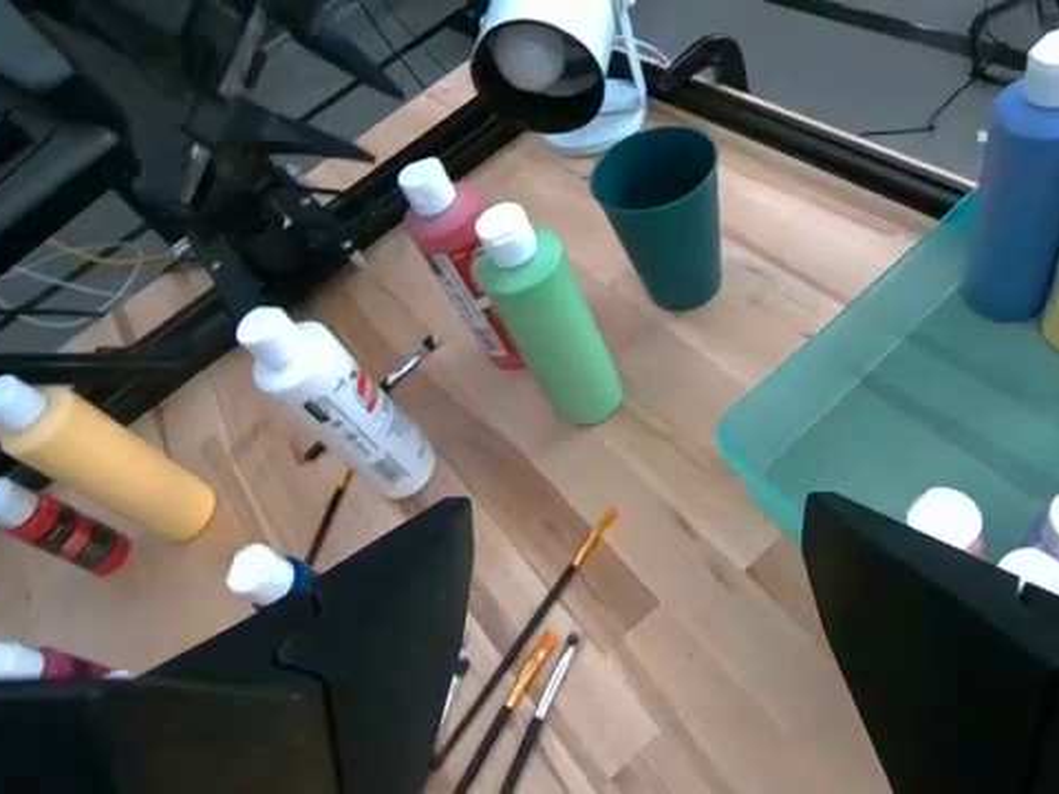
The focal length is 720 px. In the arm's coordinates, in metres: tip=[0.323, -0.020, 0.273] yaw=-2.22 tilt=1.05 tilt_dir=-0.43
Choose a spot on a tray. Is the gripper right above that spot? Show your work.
Tray: pixel (859, 420)
Spot straight below the gripper: (824, 792)
Offset right in the picture ≈ 0.057 m
Offset up in the picture ≈ 0.195 m
Picture right, in the arm's axes = (cos(yaw), sin(yaw)) = (cos(-2.22), sin(-2.22)) = (-0.605, -0.797)
Picture up, in the arm's axes = (-sin(yaw), cos(yaw)) = (0.797, -0.605)
Move = offset right × picture right + offset up × picture up = 0.057 × (-0.605, -0.797) + 0.195 × (0.797, -0.605) = (0.121, -0.163) m
New position = tip + move = (0.323, -0.020) + (0.121, -0.163) = (0.444, -0.183) m
Length of the move = √(0.121² + (-0.163)²) = 0.203 m
Lined up (within 0.02 m)? 0.203 ≥ 0.02, so no
